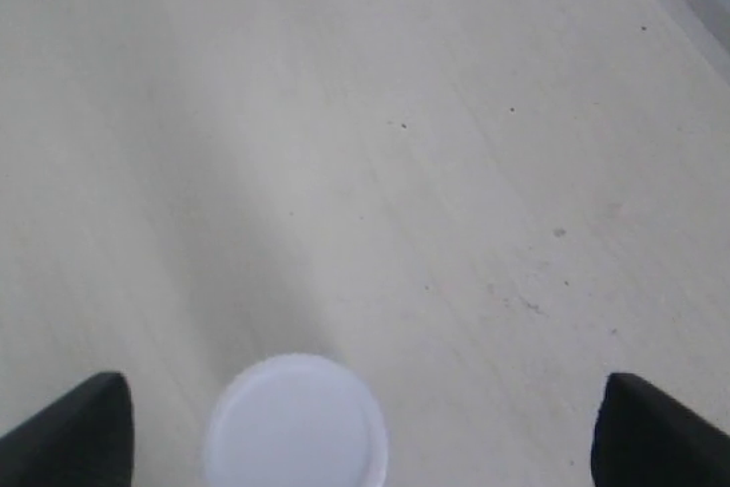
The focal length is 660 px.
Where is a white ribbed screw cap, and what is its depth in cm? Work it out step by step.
Pixel: (297, 450)
Edge pixels: (203, 453), (388, 453)
Span in the image = 388 − 203 = 185 px
Physical span ≈ 3.5 cm
Depth = focal length × physical span / span in the image = 660 × 3.5 / 185 = 12.5 cm
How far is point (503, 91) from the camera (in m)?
0.24
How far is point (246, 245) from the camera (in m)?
0.22
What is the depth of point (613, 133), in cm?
23.8
